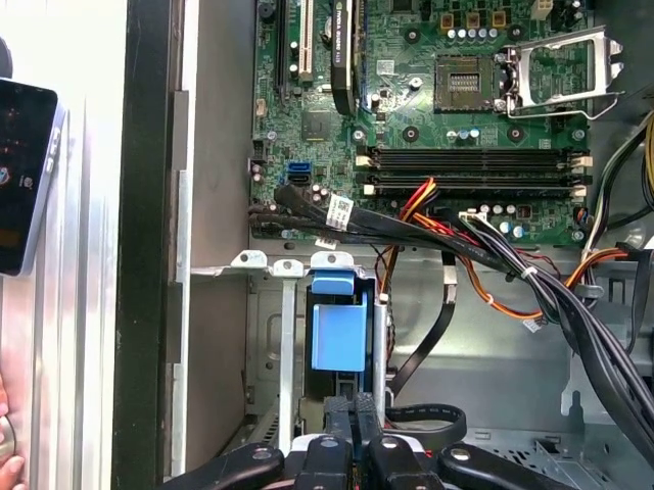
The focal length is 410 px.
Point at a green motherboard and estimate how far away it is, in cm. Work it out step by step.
Position in the image: (427, 81)
Edge pixels: (254, 109), (587, 125)
Span in pixels = sqrt((587 - 254)^2 + (125 - 109)^2) = 333 px
Real span: about 24.3 cm
Depth = focal length * real span / span in pixels = 410 * 24.3 / 333 = 29.9 cm
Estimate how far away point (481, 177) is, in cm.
28.7
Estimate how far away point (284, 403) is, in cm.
16.7
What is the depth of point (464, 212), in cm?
27.3
